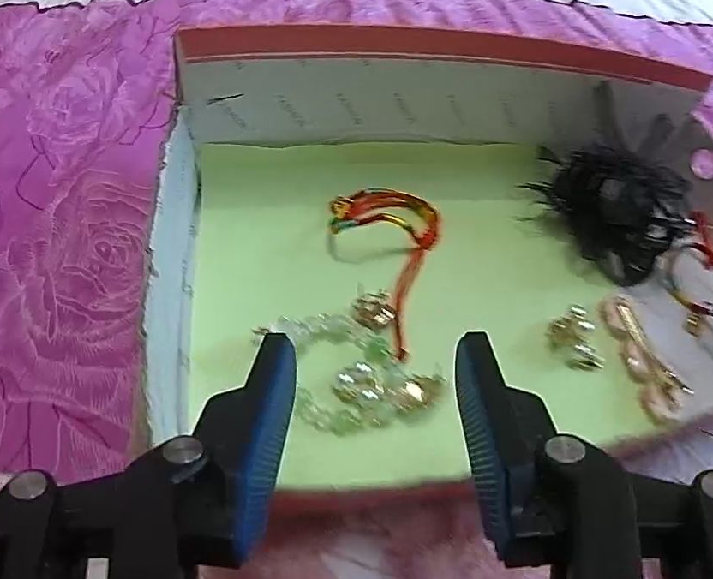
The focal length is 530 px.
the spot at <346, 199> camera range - 243 millimetres.
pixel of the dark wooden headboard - No dark wooden headboard in view.
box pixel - <431, 47>
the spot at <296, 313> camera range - 208 millimetres.
